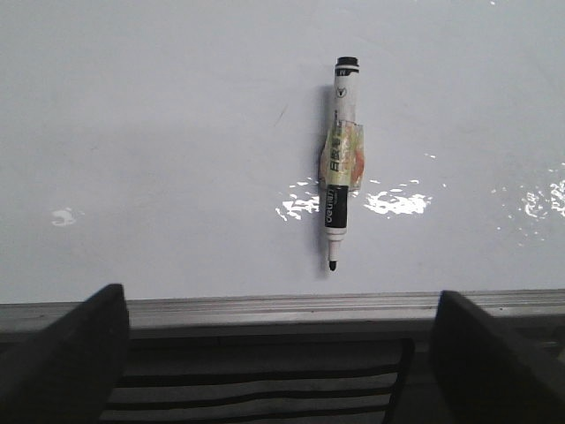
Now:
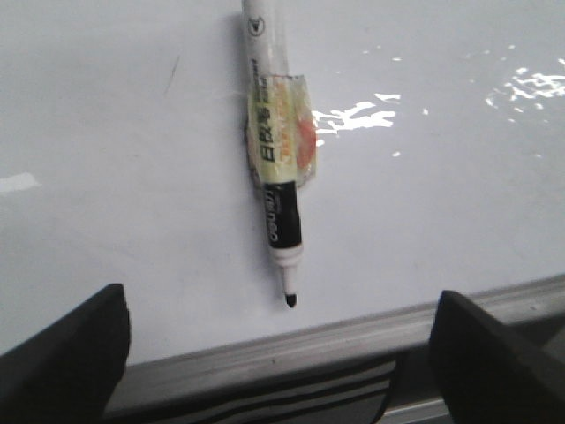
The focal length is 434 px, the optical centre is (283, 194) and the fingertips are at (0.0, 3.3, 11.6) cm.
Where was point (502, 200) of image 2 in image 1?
[485, 229]
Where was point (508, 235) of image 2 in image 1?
[487, 254]
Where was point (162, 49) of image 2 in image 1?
[278, 99]
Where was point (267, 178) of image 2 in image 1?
[331, 181]
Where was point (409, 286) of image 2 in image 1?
[413, 277]
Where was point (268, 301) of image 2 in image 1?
[314, 270]
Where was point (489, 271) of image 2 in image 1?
[471, 277]
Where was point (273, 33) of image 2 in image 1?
[350, 97]
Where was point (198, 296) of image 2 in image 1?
[269, 257]
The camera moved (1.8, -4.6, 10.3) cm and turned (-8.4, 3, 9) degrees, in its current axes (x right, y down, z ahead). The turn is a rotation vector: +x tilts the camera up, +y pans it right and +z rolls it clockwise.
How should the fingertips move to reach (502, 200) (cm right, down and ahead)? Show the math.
Match in image 1: (485, 229)
Lens distortion: small
Without the rotation = (485, 229) rotated by (8.4, -3, -9) degrees = (457, 136)
Shift in y = 136 - 200 = -64 px
Pixels from centre = 136 - 194 = -58 px
Depth = (focal length · move down - pixels from centre · move ahead) / shift = (434 · (-4.6) - (-58) · 10.3) / (-64) = (-1996.4 - (-597.4)) / (-64) = -1399 / (-64) = 21.9 cm
Right of the camera = (x - centre x) · depth / focal length = (502 - 283) · 21.9 / 434 = 11.1 cm
Down from the camera = (y - centre y) · depth / focal length = (200 - 194) · 21.9 / 434 = 0.3 cm
From the fingertips = (right, down, depth) - fingertips = (11.1, 0.3, 21.9) - (0.0, 3.3, 11.6) = (11.1, -3.0, 10.3) cm
Between the fingers? no
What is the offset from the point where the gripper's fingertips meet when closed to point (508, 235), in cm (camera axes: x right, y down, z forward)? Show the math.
Match in image 1: (487, 254)
Lens distortion: small
Without the rotation = (487, 254) rotated by (8.4, -3, -9) degrees = (461, 160)
Shift in y = 160 - 235 = -75 px
Pixels from centre = 160 - 194 = -34 px
Depth = (focal length · move down - pixels from centre · move ahead) / shift = (434 · (-4.6) - (-34) · 10.3) / (-75) = (-1996.4 - (-350.2)) / (-75) = -1646.2 / (-75) = 21.9 cm
Right of the camera = (x - centre x) · depth / focal length = (508 - 283) · 21.9 / 434 = 11.4 cm
Down from the camera = (y - centre y) · depth / focal length = (235 - 194) · 21.9 / 434 = 2.1 cm
From the fingertips = (right, down, depth) - fingertips = (11.4, 2.1, 21.9) - (0.0, 3.3, 11.6) = (11.4, -1.2, 10.3) cm
Between the fingers? no
